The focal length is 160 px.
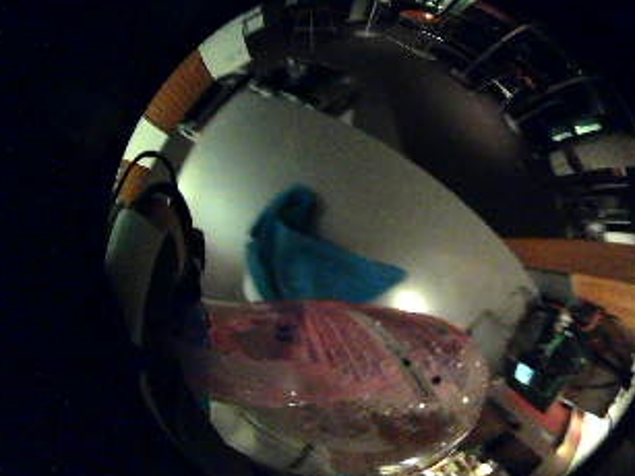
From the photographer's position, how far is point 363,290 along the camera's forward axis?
13.90 inches

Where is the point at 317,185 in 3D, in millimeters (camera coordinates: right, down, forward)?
(-3, -132, 388)

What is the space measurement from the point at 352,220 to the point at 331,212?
0.177ft

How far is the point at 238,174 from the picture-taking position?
441 mm

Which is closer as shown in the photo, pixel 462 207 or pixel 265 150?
pixel 462 207

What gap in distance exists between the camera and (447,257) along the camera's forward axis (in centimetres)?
31.4

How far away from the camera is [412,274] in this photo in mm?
335

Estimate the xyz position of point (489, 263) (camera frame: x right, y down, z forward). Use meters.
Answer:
(0.504, 0.072, 0.279)

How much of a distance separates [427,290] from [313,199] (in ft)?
1.24

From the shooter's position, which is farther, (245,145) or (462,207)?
(245,145)

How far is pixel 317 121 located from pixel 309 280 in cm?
43.8

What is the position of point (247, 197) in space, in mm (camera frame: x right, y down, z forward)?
(-201, -113, 428)

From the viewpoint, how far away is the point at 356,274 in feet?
1.17

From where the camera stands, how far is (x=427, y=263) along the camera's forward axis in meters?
0.33

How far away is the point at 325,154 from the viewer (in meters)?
0.39

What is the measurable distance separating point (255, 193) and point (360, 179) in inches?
11.14

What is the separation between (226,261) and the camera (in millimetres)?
439

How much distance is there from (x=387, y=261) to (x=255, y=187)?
403 millimetres

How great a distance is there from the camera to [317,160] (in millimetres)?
390

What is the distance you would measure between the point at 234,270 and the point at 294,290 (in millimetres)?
198
